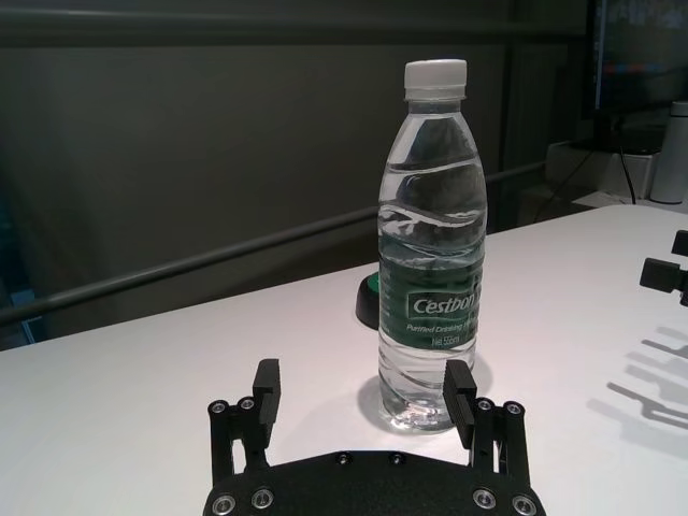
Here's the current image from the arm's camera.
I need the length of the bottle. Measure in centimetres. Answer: 22.7 cm
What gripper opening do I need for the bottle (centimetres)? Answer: 6.1 cm
